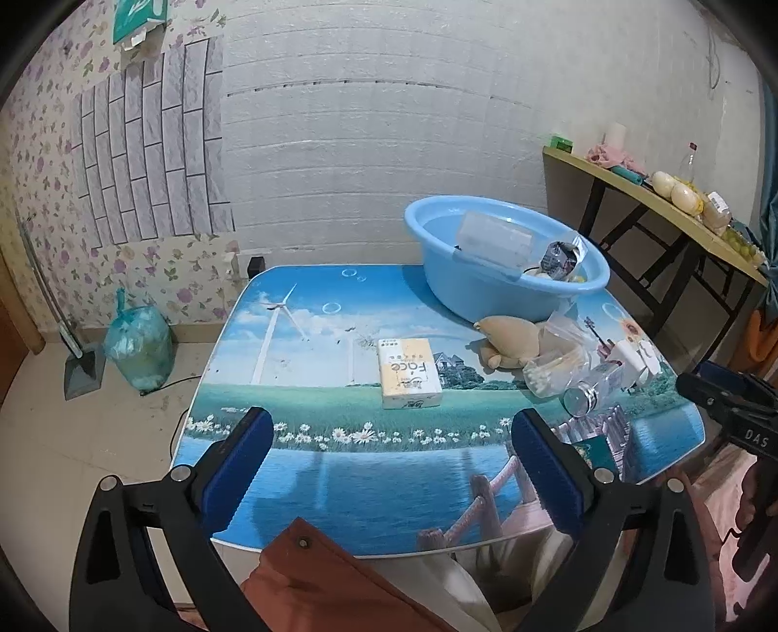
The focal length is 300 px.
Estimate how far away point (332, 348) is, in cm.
28.7
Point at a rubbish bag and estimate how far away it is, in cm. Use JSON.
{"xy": [139, 343], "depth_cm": 71.9}
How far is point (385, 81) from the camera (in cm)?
54.7
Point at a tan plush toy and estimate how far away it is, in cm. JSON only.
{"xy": [511, 343], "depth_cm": 24.9}
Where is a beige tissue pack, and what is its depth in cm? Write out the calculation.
Position in the image: (406, 363)
Edge pixels: (380, 375), (436, 370)
Apparent size = √((436 - 380)² + (375 - 370)²) = 56 px
True size ≈ 4.6 cm
Distance = focal length × true size / apparent size = 300 × 4.6 / 56 = 24.6 cm
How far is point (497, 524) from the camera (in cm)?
16.2
